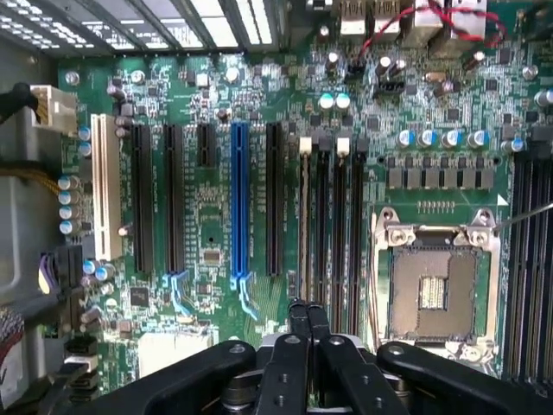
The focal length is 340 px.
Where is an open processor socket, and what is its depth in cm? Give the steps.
Location: (432, 290)
Edges: (373, 285), (497, 290)
Span in the image = √((497 - 373)² + (290 - 285)²) = 124 px
Real span ≈ 7.4 cm
Depth = focal length · real span / span in the image = 340 · 7.4 / 124 = 20.3 cm
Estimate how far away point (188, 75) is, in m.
0.204
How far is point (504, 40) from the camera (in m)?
0.192
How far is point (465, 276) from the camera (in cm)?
20.1
